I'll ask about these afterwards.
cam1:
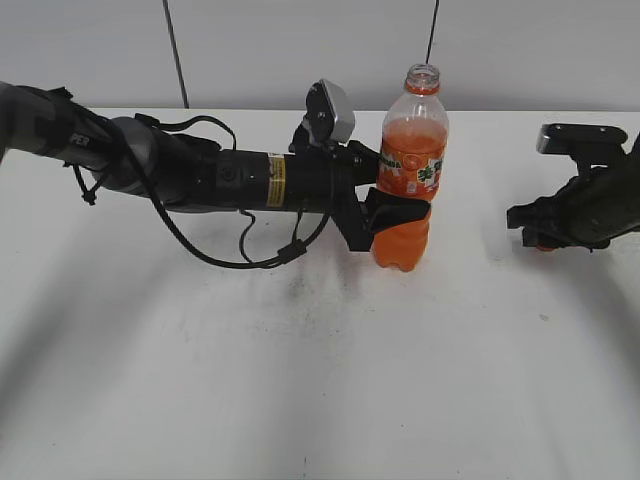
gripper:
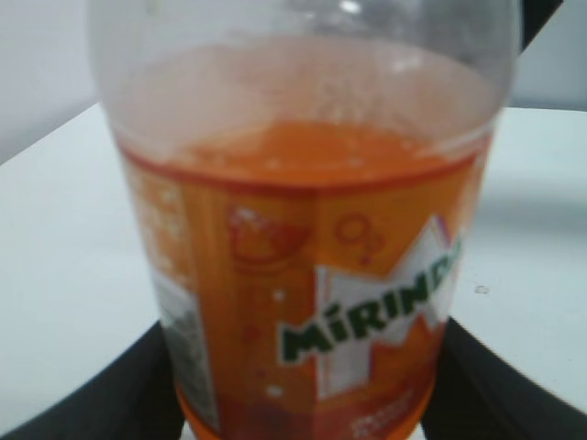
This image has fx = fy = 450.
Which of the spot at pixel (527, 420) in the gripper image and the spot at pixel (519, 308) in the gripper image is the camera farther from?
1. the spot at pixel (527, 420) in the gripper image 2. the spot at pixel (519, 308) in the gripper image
2
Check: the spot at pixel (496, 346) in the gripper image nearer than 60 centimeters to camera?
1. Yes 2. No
1
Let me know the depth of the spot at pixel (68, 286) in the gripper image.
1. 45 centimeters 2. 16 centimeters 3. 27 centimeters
3
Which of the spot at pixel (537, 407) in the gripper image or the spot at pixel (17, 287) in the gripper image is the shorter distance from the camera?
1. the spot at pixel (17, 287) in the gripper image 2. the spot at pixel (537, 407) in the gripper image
2
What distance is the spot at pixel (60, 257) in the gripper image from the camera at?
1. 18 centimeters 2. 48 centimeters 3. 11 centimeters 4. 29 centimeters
4
